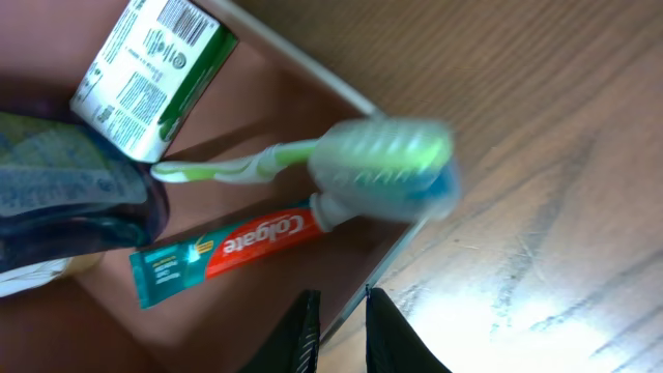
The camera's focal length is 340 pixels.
In camera coordinates, the surface at <454, 336> has a depth of 17.6cm.
Judging by eye, the surface at <282, 35> is 19.1cm from the camera.
In the real scene, the surface at <643, 138> and the surface at <282, 35> are separated by 19.0cm, point to point.
The surface at <454, 336> and the surface at <355, 114> sit about 12.8cm from each other.
In this photo, of the surface at <181, 214> and the surface at <643, 138>, the one closer to the camera is the surface at <643, 138>.
The depth of the surface at <377, 221> is 18.0cm.
The depth at the surface at <584, 181> is 16.3cm.
